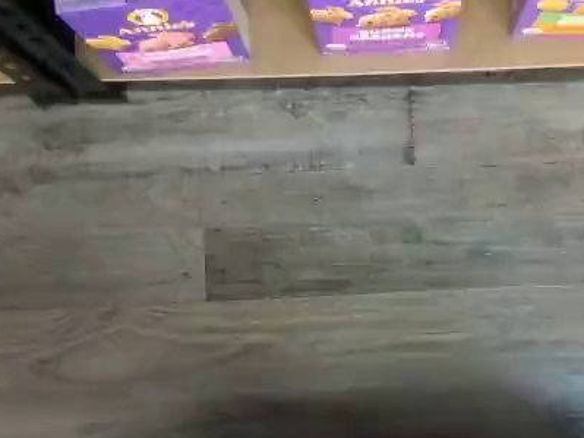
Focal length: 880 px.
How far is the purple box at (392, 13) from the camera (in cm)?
81.5
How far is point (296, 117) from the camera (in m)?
0.995
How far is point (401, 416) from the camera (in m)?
0.987
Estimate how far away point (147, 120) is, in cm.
100.0
